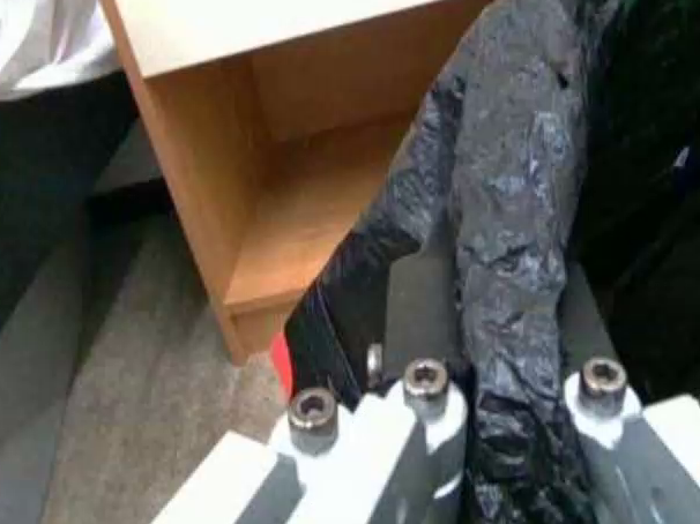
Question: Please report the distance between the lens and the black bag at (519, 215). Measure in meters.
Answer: 0.103 m

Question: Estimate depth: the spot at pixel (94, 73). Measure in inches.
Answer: 22.0 in

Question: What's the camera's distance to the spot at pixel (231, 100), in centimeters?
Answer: 74.0 cm

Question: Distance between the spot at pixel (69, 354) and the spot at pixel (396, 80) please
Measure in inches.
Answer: 20.4 in

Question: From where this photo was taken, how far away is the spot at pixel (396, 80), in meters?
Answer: 0.858 m

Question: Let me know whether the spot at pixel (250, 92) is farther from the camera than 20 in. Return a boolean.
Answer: true

